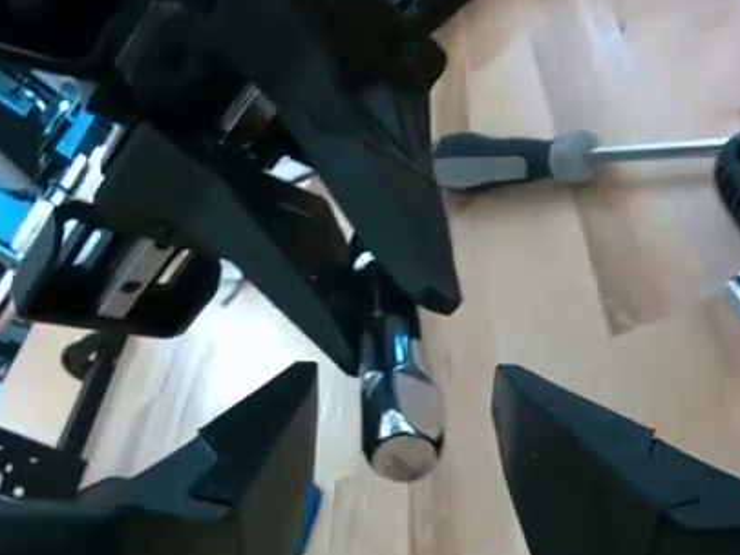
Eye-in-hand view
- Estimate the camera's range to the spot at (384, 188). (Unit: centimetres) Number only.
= 11.4
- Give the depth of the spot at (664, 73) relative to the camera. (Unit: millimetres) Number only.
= 255
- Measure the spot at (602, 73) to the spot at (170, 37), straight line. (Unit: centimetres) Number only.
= 21.7
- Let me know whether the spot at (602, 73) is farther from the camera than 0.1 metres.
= Yes
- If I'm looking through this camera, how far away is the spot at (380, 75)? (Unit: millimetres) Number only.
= 145
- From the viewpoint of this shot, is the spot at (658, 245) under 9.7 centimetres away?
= No
